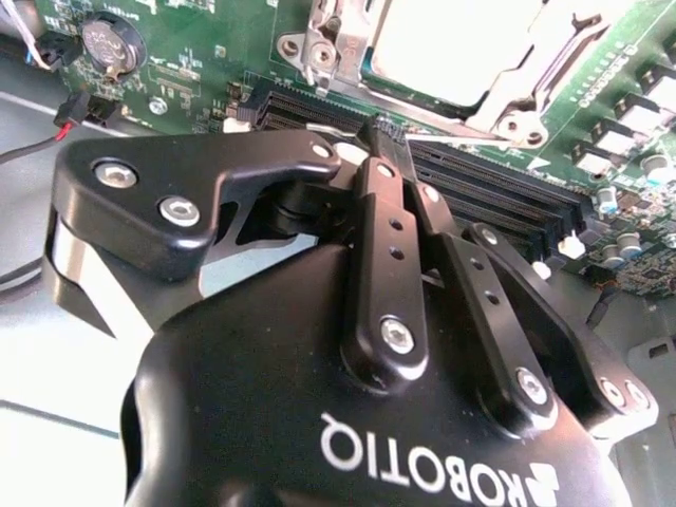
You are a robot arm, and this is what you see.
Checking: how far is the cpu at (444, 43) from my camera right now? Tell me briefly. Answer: About 125 mm from the camera.
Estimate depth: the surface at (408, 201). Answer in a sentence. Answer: That's 112 mm.
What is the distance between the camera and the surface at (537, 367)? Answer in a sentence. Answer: I'd estimate 69 mm.
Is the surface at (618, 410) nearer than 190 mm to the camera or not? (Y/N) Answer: Y
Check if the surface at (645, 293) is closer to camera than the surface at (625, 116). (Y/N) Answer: N
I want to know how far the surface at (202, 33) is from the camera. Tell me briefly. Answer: About 149 mm from the camera.
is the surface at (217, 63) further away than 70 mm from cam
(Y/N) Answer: Y
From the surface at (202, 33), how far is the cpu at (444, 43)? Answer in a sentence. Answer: It's about 85 mm.
